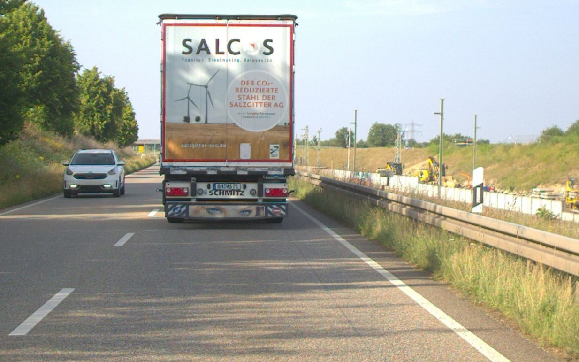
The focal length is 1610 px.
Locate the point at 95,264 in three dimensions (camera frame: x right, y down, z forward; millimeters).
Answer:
(-2576, 1103, 21314)

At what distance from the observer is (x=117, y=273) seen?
19.5 m

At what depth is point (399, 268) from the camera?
21.0 metres

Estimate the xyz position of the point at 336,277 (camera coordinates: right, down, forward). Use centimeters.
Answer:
(57, 116, 1955)

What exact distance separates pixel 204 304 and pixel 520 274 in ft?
10.4

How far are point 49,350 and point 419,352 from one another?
284cm

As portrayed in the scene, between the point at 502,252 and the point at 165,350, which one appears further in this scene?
the point at 502,252

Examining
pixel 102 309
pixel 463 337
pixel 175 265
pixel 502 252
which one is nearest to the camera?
pixel 463 337

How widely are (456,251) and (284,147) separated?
35.3 ft

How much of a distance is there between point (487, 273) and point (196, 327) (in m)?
4.43

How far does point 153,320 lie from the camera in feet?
47.8

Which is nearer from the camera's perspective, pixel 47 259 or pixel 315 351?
pixel 315 351

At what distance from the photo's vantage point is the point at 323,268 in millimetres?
20975

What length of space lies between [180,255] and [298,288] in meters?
5.78

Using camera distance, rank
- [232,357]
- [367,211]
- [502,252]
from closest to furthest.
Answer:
[232,357], [502,252], [367,211]

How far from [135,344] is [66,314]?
2281 millimetres

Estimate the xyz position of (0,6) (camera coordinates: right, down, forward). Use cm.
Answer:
(-1021, -611, 5652)

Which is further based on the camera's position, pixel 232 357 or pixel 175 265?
pixel 175 265

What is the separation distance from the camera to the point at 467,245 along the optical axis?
19.6 metres

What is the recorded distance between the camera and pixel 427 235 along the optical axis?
2290 cm

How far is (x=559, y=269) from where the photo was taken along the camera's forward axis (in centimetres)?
1500

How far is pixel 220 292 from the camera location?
1727 cm

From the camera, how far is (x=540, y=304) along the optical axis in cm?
1381
